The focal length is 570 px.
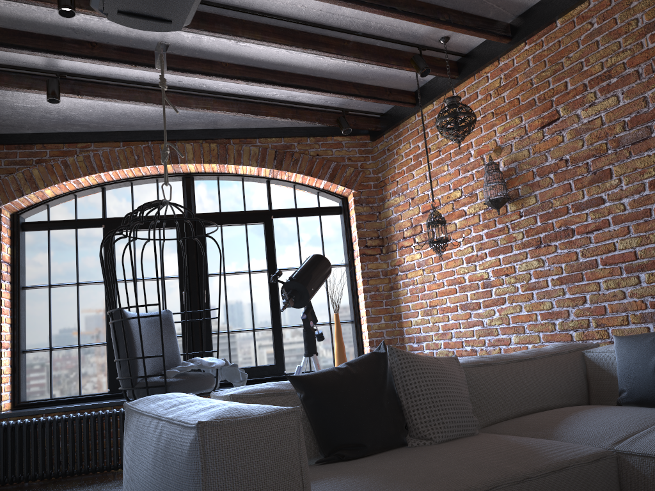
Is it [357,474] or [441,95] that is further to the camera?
[441,95]

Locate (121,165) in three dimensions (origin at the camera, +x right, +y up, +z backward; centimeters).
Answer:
(-171, 69, -473)

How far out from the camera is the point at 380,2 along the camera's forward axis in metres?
3.19

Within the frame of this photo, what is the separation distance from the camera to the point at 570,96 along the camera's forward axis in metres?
3.33

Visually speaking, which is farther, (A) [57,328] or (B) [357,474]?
(A) [57,328]

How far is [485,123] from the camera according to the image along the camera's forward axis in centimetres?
395

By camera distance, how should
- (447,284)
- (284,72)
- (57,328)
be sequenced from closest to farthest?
(284,72), (447,284), (57,328)

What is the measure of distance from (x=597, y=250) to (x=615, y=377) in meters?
0.79

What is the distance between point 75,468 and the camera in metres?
4.29

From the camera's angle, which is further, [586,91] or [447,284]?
[447,284]

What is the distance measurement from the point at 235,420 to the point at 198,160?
385 centimetres

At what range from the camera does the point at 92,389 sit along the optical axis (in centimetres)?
3859

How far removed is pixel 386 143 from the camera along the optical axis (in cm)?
502

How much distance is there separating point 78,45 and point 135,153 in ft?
4.74

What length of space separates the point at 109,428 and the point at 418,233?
280 cm

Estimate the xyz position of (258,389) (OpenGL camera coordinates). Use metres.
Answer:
(-0.26, -0.53, -2.14)

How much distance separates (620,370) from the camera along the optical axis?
2535mm

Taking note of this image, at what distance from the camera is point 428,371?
217cm

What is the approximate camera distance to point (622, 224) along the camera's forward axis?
3.05 metres

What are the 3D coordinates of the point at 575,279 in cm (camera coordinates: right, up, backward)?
(145, -18, -331)

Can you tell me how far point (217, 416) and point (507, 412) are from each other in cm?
166

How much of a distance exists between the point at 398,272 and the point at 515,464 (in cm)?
316

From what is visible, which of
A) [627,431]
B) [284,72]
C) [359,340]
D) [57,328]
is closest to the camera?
[627,431]
